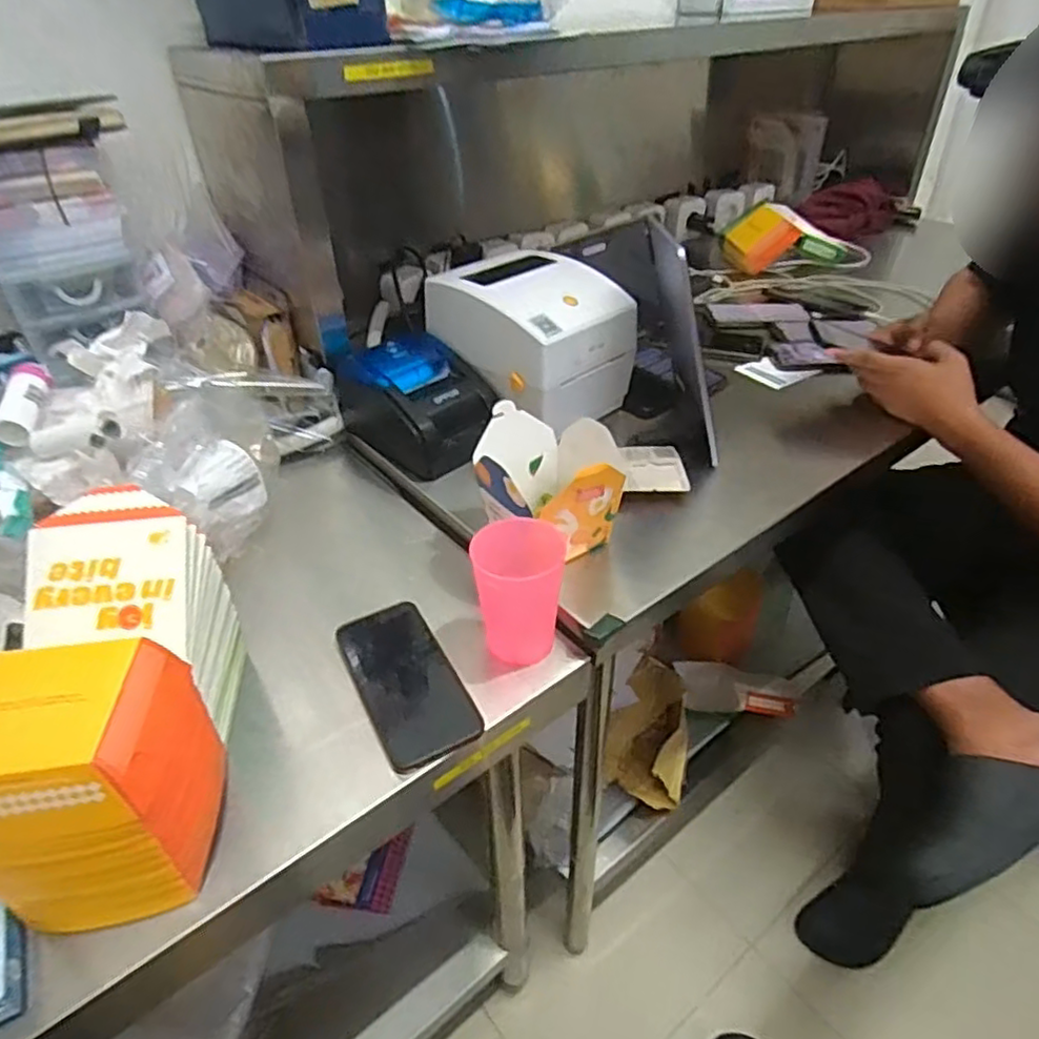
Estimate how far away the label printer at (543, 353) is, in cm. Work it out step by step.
Edges: (426, 331), (638, 331)
Actual span ≈ 27.0 cm
Span in the image = 638 - 426 = 212 px
Focal length ≈ 690 px
Depth = focal length · actual span / span in the image = 690 · 27.0 / 212 = 87.9 cm
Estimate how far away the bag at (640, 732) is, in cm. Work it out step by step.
Edges: (655, 657), (640, 803)
Actual span ≈ 25.3 cm
Span in the image = √((655 - 640)² + (803 - 657)²) = 147 px
Depth = focal length · actual span / span in the image = 690 · 25.3 / 147 = 118.8 cm
